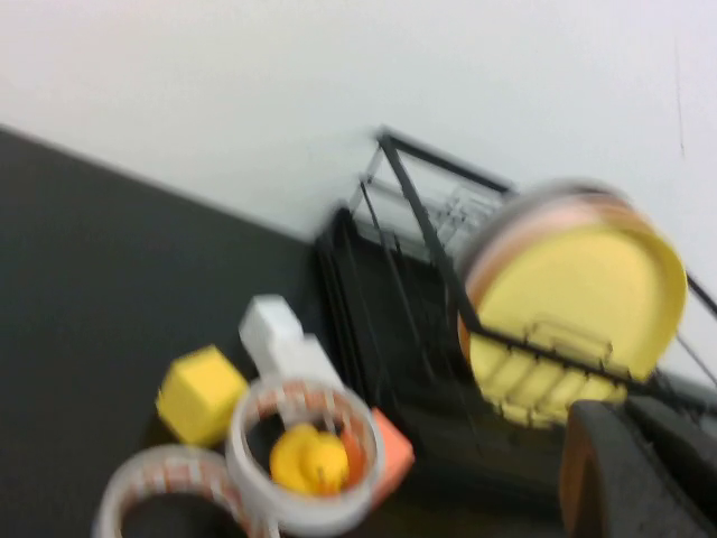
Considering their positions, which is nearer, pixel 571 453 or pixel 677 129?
pixel 571 453

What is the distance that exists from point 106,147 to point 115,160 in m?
0.01

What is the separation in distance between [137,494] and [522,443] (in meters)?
0.33

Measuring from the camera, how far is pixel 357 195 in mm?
706

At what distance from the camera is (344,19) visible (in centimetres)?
60.1

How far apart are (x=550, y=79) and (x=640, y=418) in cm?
62.9

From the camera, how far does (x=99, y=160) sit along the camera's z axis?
626mm

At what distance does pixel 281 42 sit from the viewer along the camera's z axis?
60.1 cm

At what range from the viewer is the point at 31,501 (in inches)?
13.13

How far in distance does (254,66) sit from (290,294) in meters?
0.21

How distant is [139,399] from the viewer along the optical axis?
0.42m

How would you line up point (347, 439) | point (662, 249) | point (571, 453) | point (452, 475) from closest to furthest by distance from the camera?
point (571, 453) → point (347, 439) → point (452, 475) → point (662, 249)

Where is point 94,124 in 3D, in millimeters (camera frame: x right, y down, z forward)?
(-233, -137, 611)

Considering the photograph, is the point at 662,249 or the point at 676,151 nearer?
the point at 662,249

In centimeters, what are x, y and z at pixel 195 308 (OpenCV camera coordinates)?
(-12.2, 2.4, 51.9)

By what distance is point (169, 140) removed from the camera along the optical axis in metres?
0.63

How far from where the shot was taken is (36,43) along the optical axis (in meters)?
0.56

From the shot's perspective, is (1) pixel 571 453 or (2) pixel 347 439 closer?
(1) pixel 571 453

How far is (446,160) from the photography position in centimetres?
69.7

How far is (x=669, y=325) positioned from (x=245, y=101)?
0.44 metres

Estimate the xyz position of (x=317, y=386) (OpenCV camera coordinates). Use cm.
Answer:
(-2.3, 6.9, 43.0)

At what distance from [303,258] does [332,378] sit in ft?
0.69

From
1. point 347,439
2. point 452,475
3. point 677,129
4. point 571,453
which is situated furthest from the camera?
point 677,129
